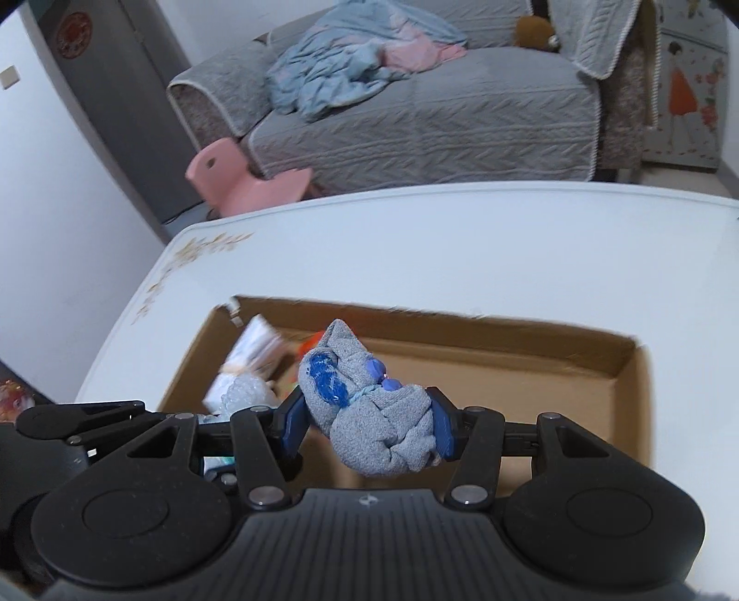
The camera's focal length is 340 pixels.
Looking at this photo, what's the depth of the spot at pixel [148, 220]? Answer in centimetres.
Approximately 117.9 cm.
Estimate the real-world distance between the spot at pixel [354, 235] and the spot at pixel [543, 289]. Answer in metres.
Around 0.191 m.
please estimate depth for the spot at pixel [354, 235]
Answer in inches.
It's 13.4 in away.
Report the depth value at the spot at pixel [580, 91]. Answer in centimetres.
I'd say 60.7 cm.
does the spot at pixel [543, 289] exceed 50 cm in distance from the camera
no
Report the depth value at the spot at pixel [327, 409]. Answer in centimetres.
It's roughly 12.7 cm from the lens.
